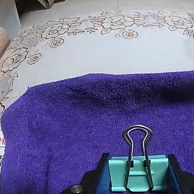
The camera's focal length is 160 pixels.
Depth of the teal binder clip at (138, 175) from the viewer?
9.8 centimeters
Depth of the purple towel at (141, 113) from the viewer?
13.9 centimeters
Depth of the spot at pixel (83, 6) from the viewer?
138.2 centimeters
